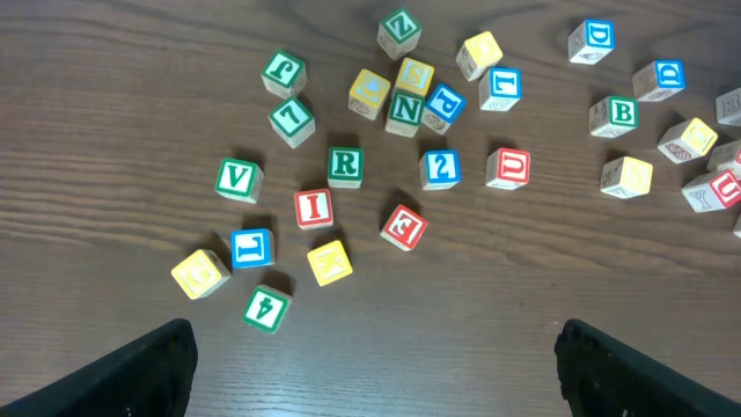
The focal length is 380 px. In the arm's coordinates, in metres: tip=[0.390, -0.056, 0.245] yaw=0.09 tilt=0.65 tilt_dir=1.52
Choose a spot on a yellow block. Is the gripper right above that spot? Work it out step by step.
Yellow block: at (328, 256)
Where the gripper would land: (340, 297)
Error right in the picture ≈ -0.012 m
Error up in the picture ≈ 0.034 m
Picture right, in the arm's axes = (cos(yaw), sin(yaw)) = (cos(0.09), sin(0.09)) = (0.996, 0.090)
Picture up, in the arm's axes = (-sin(yaw), cos(yaw)) = (-0.090, 0.996)
Move = error right × picture right + error up × picture up = -0.012 × (0.996, 0.090) + 0.034 × (-0.090, 0.996) = (-0.015, 0.033) m
Goal = tip + move = (0.390, -0.056) + (-0.015, 0.033) = (0.375, -0.023) m
Length of the move = √((-0.015)² + 0.033²) = 0.036 m
Lined up (within 0.02 m)? 0.036 ≥ 0.02, so no
